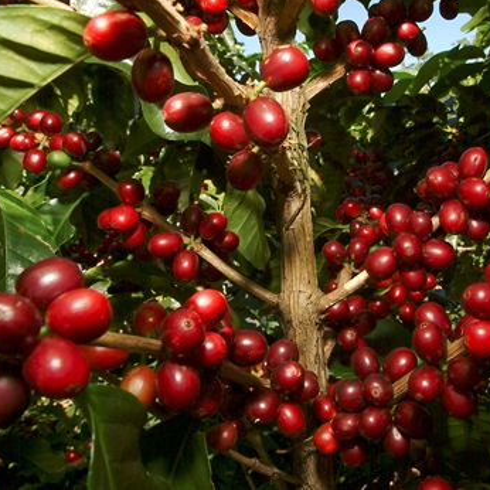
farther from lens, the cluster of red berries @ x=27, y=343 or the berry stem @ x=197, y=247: berry stem
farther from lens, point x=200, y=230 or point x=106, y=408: point x=200, y=230
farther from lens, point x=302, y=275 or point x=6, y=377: point x=302, y=275
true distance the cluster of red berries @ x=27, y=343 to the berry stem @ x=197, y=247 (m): 0.112
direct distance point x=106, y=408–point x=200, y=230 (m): 0.095
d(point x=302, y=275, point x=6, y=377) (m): 0.126
